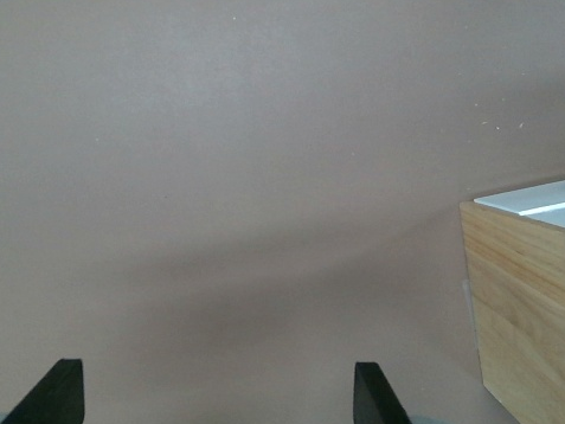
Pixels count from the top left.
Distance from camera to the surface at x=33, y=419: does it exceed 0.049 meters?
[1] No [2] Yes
2
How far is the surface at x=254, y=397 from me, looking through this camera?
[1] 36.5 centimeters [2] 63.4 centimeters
2
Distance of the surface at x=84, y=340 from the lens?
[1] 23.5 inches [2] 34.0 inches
1
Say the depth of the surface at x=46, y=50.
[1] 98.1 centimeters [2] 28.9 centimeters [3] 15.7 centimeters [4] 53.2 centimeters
4
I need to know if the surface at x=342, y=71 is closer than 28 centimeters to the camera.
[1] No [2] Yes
1
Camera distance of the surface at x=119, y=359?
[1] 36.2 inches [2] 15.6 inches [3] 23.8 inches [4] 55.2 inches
3
